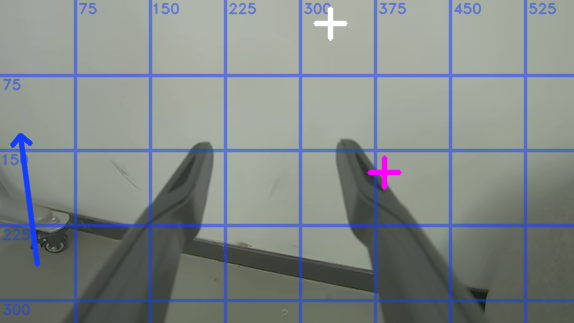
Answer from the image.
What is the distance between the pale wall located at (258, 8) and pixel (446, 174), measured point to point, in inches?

around 10.6 inches

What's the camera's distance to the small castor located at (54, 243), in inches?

around 22.4 inches

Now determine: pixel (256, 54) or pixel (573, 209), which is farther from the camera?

pixel (256, 54)

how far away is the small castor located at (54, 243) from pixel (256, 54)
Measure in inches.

around 21.7 inches

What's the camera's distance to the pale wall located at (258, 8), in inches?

around 11.7 inches

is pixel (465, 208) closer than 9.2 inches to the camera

nope

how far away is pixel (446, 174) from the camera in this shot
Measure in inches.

around 14.3 inches

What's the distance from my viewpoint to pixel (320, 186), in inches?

around 16.4 inches

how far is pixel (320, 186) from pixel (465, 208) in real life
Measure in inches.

around 6.6 inches

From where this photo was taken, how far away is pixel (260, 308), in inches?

around 19.8 inches

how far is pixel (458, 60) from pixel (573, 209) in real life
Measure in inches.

around 5.8 inches

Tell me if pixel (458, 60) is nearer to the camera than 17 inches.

yep

